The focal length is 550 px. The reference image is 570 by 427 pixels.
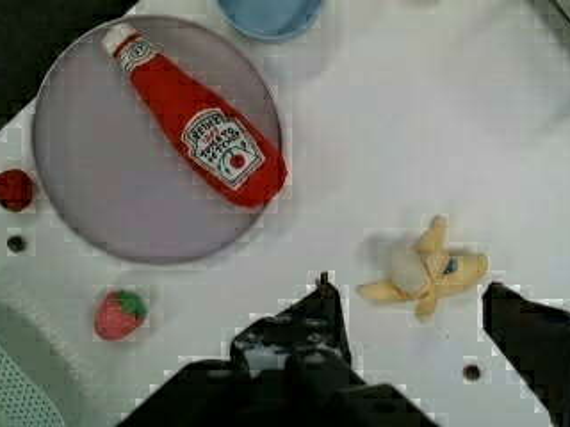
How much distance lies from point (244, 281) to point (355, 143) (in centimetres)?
18.8

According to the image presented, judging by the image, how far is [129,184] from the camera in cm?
58.6

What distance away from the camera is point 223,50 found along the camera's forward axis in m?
0.55

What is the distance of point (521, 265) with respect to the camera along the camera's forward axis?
0.57m

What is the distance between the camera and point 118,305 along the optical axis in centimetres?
56.7

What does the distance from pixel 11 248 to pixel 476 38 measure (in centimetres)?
54.4

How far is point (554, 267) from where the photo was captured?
0.57 meters

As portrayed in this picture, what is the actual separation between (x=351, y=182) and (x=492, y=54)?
8.07 inches

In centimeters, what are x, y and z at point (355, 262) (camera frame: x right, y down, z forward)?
(7.4, 5.2, 57.7)

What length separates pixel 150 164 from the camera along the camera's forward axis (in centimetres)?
58.8

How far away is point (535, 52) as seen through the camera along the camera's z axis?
579mm

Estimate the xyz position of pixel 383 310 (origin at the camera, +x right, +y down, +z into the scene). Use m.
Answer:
(0.103, 0.102, 0.573)

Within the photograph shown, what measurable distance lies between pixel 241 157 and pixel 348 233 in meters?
0.15

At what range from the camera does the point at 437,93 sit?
0.58 m

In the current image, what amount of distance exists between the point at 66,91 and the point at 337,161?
0.29m

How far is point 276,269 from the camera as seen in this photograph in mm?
581

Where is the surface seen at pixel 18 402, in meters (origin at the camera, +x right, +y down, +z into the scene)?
(-0.261, 0.186, 0.554)

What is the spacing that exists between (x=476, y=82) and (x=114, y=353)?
47.7 cm
